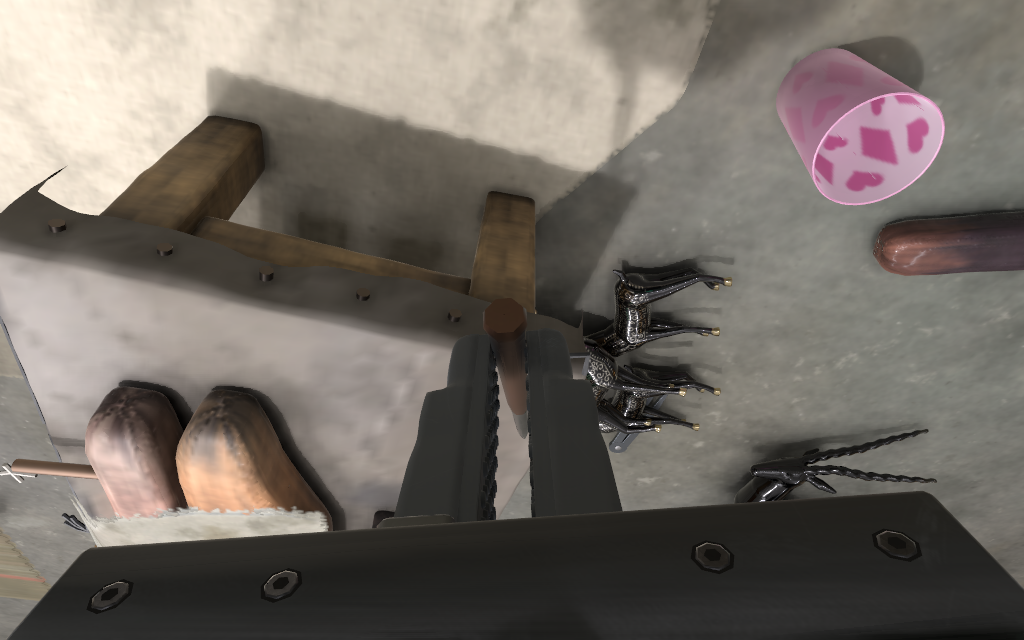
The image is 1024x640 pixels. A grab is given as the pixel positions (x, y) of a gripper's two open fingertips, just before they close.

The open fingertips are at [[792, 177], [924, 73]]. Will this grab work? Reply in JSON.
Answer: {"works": true}

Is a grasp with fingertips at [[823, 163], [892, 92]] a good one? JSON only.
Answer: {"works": false, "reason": "too_narrow"}

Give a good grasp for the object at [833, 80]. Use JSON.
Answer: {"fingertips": [[786, 180], [929, 65]]}

